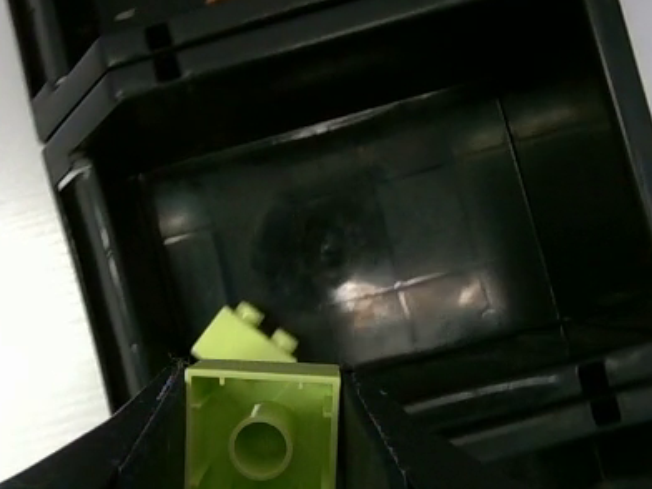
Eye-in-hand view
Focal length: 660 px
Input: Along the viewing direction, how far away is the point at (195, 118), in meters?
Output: ~0.21 meters
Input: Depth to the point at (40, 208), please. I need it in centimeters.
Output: ~25 centimeters
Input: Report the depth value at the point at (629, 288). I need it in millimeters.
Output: ~200 millimeters
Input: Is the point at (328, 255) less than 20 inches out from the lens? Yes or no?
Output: Yes
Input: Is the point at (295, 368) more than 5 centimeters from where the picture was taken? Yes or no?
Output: Yes
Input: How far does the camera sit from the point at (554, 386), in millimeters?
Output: ~177 millimeters
